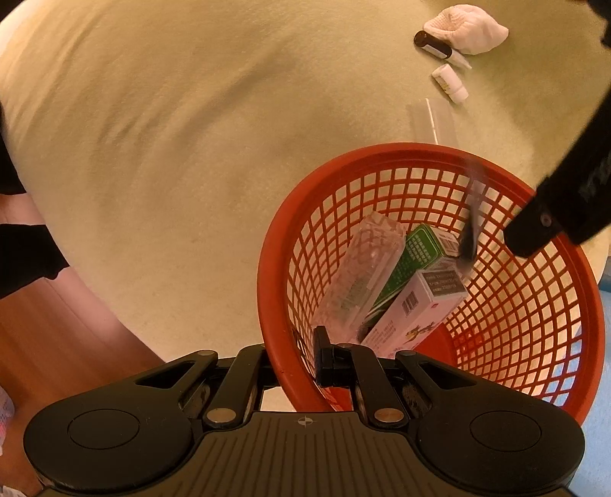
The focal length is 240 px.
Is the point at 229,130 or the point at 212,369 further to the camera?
the point at 229,130

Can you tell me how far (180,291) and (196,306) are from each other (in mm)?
23

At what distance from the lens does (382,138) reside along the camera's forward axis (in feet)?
0.785

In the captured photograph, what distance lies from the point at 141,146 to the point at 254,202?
146mm

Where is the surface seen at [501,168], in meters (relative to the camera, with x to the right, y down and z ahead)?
(0.164, -0.077, 0.146)

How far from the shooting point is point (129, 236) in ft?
0.709

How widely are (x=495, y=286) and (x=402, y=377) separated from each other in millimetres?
193

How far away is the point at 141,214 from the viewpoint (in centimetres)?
21.5

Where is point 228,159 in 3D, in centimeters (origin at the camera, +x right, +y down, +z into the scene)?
(-7.4, -10.0, 22.1)

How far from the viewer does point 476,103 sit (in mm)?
243

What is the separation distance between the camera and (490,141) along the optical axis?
0.254 meters

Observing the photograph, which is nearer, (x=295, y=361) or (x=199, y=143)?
(x=295, y=361)

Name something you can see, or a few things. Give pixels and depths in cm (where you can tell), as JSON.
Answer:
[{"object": "green box", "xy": [420, 249], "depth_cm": 16.5}, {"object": "clear plastic cup", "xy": [431, 118]}, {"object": "clear plastic case", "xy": [363, 275]}, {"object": "white bottle", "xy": [451, 82], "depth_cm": 21.5}, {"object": "orange mesh basket", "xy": [275, 237]}, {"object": "white box", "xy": [416, 310], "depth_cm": 15.4}]

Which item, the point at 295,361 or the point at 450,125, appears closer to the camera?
the point at 295,361

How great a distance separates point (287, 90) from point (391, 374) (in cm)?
26.6

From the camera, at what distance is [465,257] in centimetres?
16.6

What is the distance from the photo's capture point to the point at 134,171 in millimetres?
207

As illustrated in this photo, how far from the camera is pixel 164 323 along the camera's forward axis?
23.5 centimetres
